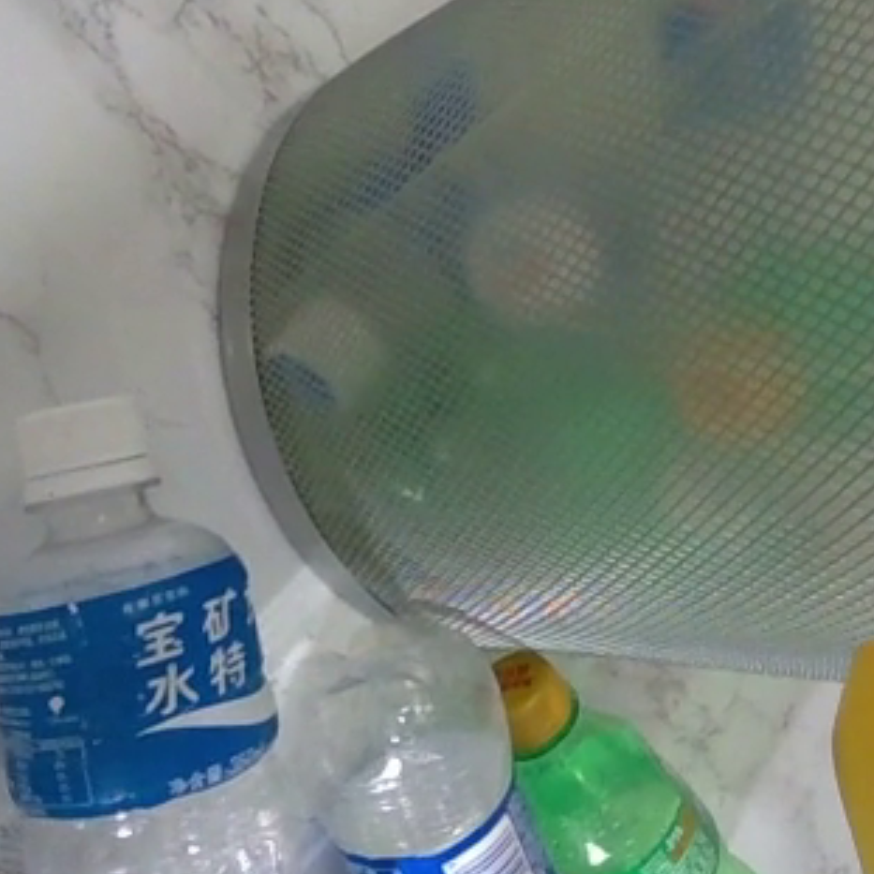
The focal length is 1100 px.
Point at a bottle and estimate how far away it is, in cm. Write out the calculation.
Location: (125, 670)
Opposite edges: (8, 754), (275, 699)
Apparent size = √((275 - 8)² + (754 - 699)²) = 273 px
Real size ≈ 6.1 cm
Depth = focal length · real size / apparent size = 1100 · 6.1 / 273 = 24.6 cm
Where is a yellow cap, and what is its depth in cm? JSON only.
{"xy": [538, 698], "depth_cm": 34.9}
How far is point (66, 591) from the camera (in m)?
0.24
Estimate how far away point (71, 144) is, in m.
0.31
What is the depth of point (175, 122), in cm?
34.1
